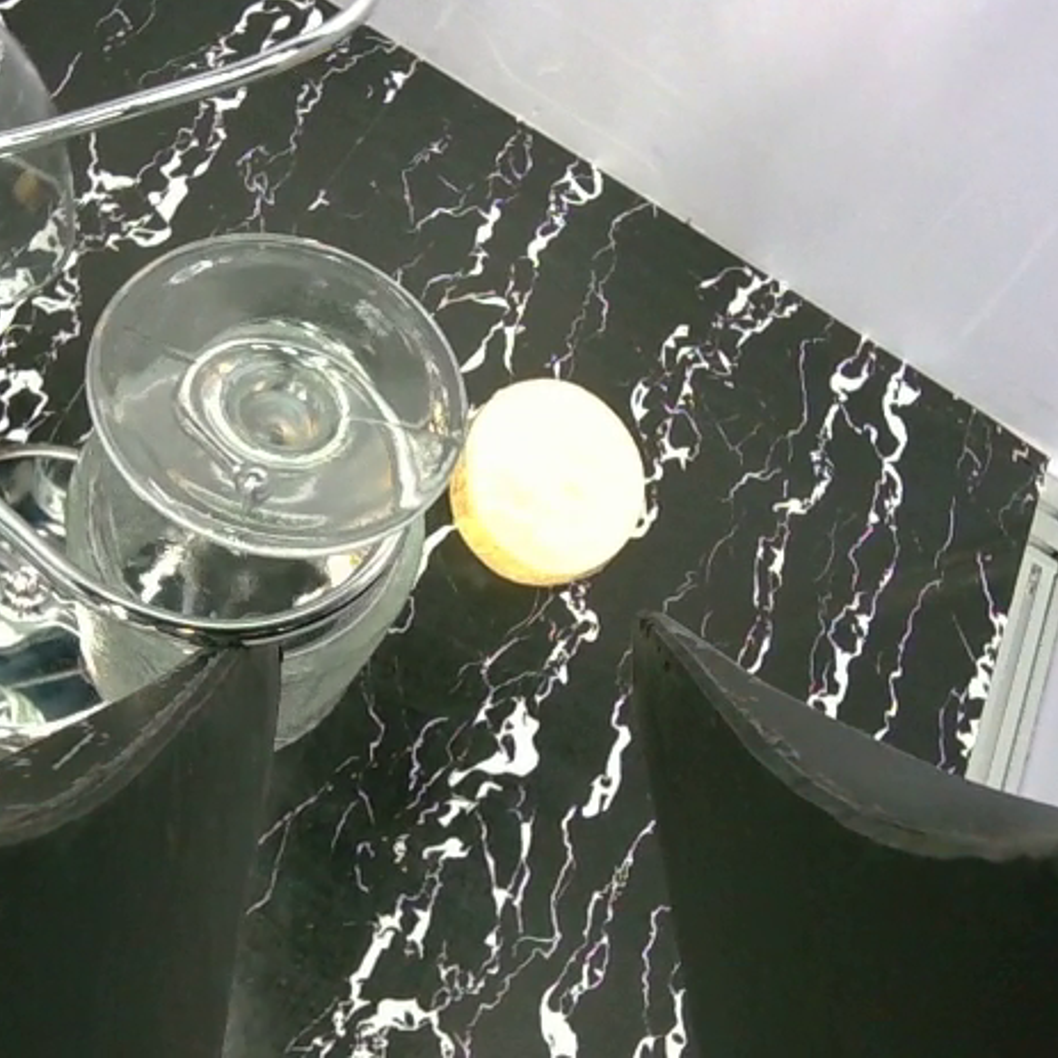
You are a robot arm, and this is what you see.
| the tan disc at pixel (547, 499) camera range | 472 mm |
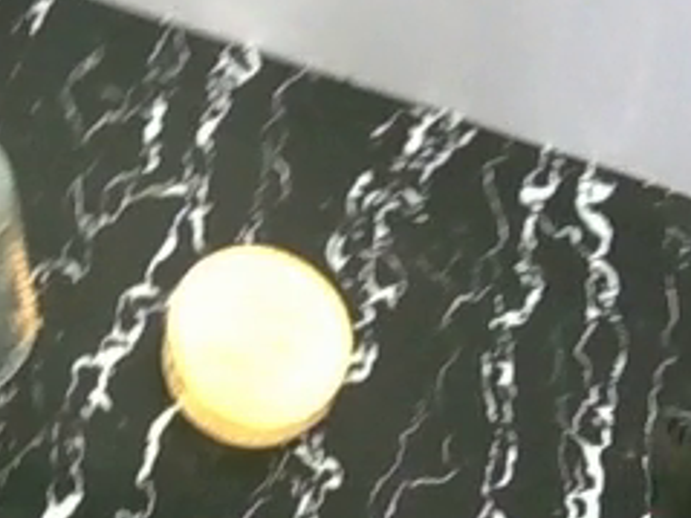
| the yellow disc at pixel (255, 334) camera range | 623 mm |
